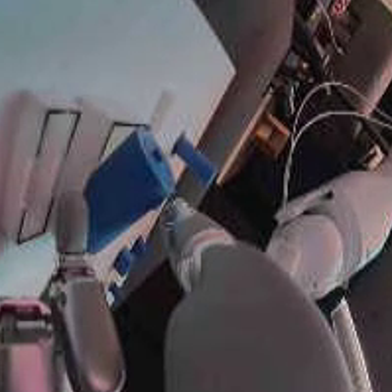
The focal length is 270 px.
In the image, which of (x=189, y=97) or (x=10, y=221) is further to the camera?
(x=189, y=97)

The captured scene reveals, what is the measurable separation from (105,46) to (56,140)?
0.138 ft

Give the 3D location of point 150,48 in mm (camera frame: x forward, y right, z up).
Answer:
(143, -22, 67)

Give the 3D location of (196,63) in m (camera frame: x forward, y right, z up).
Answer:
(0.206, 0.003, 0.083)

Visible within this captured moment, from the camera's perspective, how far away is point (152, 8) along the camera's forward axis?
12.7cm

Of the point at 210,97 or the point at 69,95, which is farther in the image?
the point at 210,97

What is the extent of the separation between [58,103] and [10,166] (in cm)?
2.9

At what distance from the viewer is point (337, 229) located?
0.344 meters

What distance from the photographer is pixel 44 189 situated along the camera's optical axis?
107 mm

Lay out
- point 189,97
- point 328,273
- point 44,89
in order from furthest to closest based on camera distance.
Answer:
point 328,273 > point 189,97 > point 44,89

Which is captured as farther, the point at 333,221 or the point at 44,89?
the point at 333,221

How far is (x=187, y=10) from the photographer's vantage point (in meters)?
0.157

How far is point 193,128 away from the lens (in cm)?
28.3

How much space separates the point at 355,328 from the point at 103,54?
3.502 m

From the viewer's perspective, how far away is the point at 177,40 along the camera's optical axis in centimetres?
16.5

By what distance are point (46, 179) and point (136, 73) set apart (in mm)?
71

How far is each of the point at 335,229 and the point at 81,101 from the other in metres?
0.331

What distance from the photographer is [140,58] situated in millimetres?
139

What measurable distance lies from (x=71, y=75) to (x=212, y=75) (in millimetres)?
172

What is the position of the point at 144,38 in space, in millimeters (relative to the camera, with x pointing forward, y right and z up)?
(134, -23, 68)

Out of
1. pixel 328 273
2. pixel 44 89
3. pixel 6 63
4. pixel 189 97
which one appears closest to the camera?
pixel 6 63

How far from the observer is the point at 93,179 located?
0.123m

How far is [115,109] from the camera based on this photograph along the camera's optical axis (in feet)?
0.465
